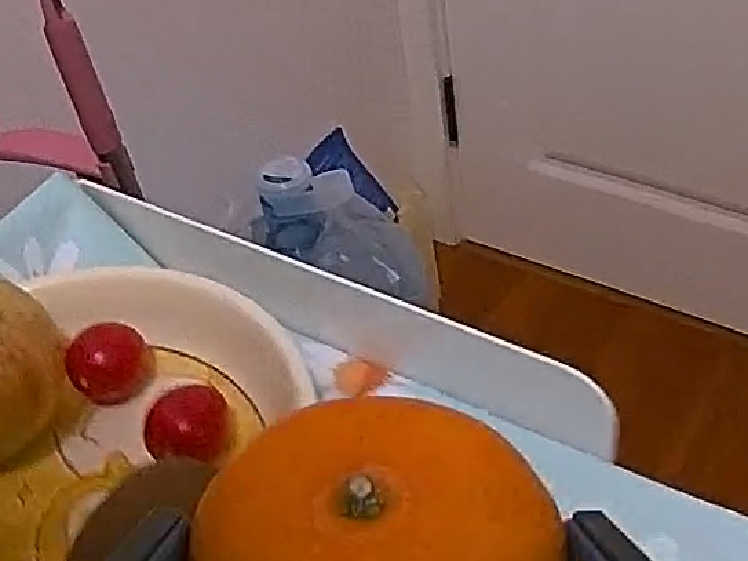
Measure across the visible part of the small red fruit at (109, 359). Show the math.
True size ≈ 3.3 cm
Opposite edges: (79, 391), (137, 332)
Size in pixels = sqrt((137 - 79)^2 + (391 - 332)^2) = 83 px
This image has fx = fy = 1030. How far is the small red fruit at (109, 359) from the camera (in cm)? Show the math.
Depth = focal length * true size / size in pixels = 1030 * 3.3 / 83 = 41.0 cm
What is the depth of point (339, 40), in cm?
136.7
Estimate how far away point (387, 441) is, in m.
0.130
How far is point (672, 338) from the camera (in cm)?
146.1
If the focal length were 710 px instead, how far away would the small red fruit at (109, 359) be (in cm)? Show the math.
Depth = focal length * true size / size in pixels = 710 * 3.3 / 83 = 28.2 cm
